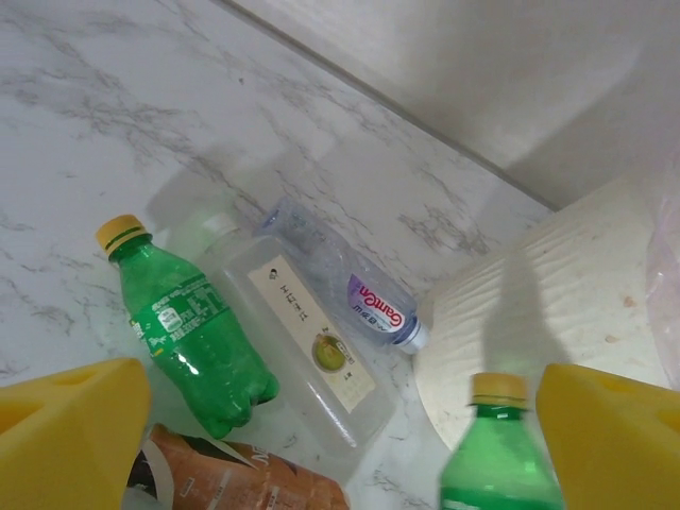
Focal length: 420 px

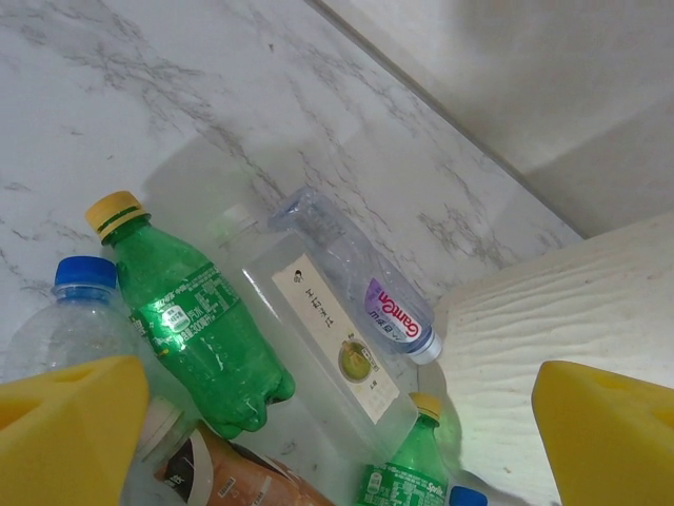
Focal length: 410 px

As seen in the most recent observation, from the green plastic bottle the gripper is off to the right.
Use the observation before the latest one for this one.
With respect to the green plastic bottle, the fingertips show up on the right side of the frame.
